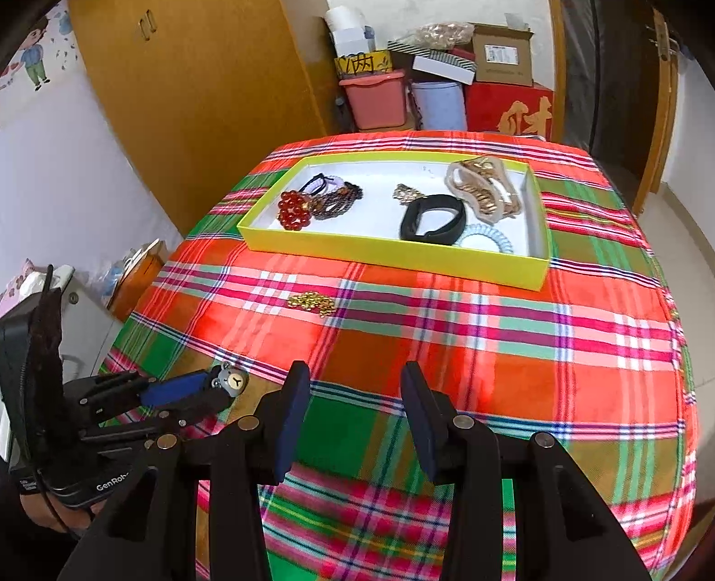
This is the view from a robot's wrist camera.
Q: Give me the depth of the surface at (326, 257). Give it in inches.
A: About 9.7 in
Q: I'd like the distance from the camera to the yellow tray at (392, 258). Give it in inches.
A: About 8.5 in
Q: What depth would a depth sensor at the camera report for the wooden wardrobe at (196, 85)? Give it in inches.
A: About 22.0 in
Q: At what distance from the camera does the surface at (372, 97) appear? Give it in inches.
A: About 31.2 in
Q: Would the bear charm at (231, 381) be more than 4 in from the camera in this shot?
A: Yes
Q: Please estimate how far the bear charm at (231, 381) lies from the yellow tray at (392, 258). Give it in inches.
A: About 5.9 in
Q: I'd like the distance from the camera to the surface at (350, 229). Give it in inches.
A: About 10.5 in
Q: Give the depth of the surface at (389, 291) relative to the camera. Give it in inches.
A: About 8.3 in
